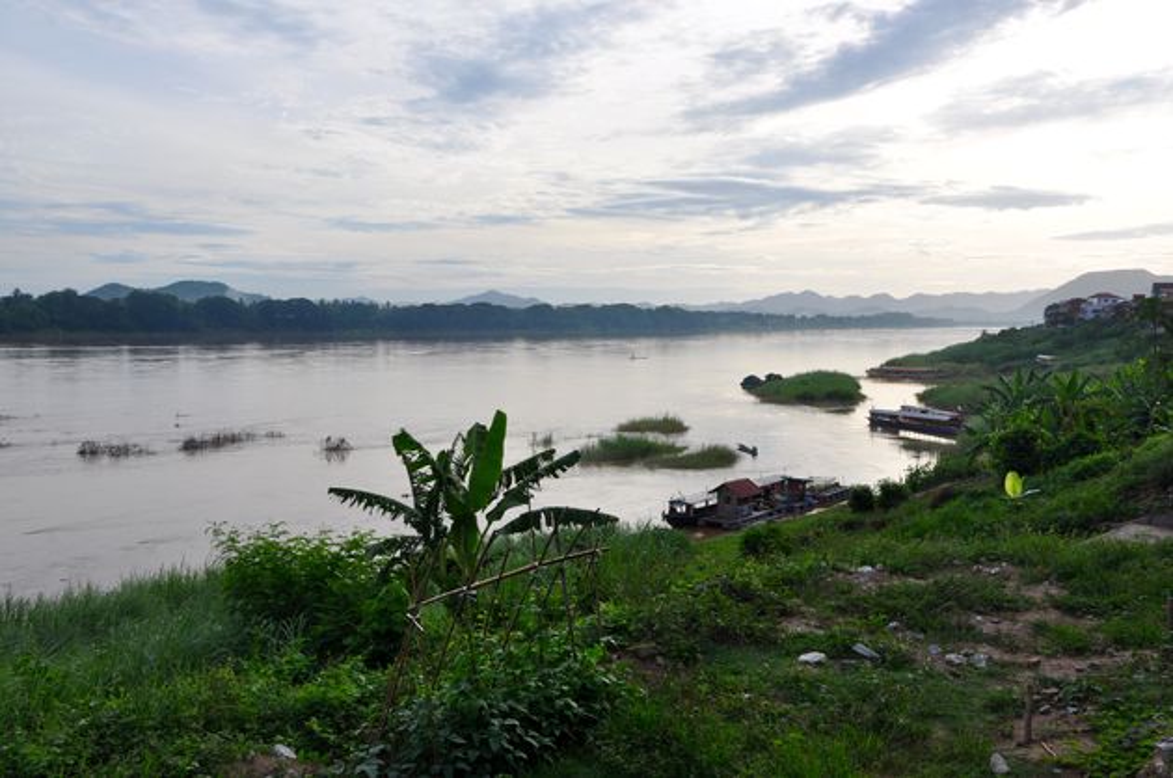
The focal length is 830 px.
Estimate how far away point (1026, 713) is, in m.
4.852
